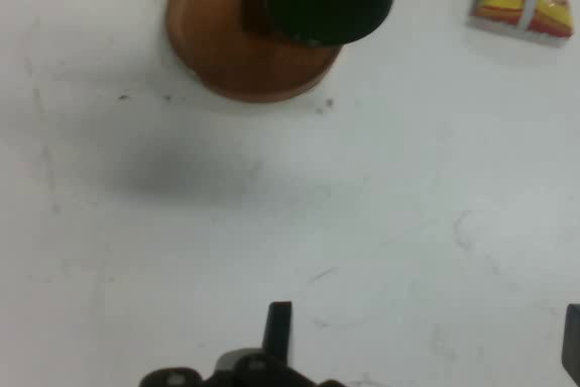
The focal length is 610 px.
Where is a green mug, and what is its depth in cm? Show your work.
Pixel: (324, 2)
Opposite edges: (267, 7), (391, 7)
Size in the image = 391 − 267 = 124 px
Physical size ≈ 8.6 cm
Distance from the camera = focal length × physical size ÷ size in the image = 610 × 8.6 ÷ 124 = 42.3 cm
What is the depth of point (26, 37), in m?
0.505
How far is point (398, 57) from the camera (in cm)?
52.0
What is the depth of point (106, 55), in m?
0.505
